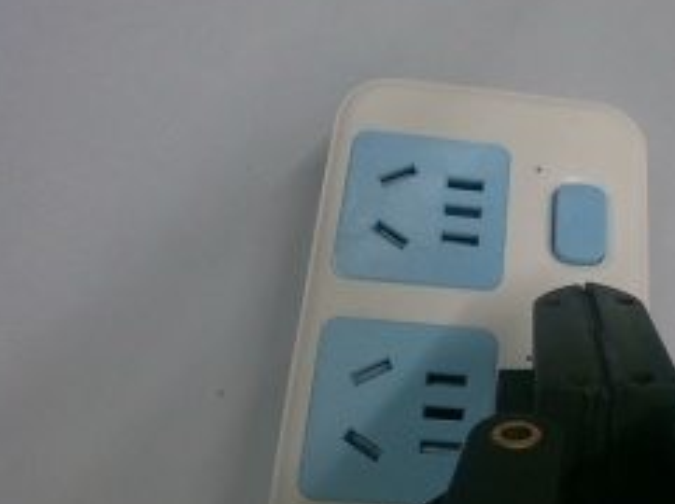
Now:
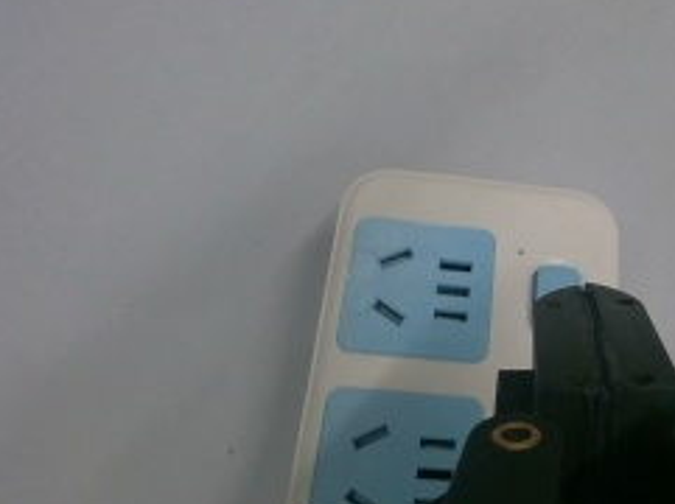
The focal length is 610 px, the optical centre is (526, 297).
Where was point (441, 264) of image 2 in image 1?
[449, 183]
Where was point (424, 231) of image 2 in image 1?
[430, 146]
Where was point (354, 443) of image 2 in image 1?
[353, 379]
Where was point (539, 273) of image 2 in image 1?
[559, 192]
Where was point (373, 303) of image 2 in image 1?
[373, 225]
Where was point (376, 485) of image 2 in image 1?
[378, 425]
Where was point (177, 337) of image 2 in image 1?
[161, 269]
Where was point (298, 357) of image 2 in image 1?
[293, 290]
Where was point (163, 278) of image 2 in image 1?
[145, 205]
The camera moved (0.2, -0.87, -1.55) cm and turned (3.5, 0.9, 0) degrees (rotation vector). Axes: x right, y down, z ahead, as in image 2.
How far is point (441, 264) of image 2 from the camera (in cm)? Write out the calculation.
In image 1: (449, 183)
Lens distortion: small
Corrected for the turn = (449, 183) rotated by (-3.5, -0.9, 0) degrees = (440, 221)
Disparity in y = 221 - 264 = -43 px
Pixels from centre = 221 - 297 = -76 px
Depth = (focal length * move down - pixels from centre * move ahead) / disparity = (610 * (-0.87) - (-76) * (-1.55)) / (-43) = (-530.7 - 117.8) / (-43) = -648.5 / (-43) = 15.1 cm
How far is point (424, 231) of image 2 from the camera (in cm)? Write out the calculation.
In image 1: (430, 146)
Lens distortion: small
Corrected for the turn = (430, 146) rotated by (-3.5, -0.9, 0) degrees = (421, 185)
Disparity in y = 185 - 231 = -46 px
Pixels from centre = 185 - 297 = -112 px
Depth = (focal length * move down - pixels from centre * move ahead) / disparity = (610 * (-0.87) - (-112) * (-1.55)) / (-46) = (-530.7 - 173.6) / (-46) = -704.3 / (-46) = 15.3 cm
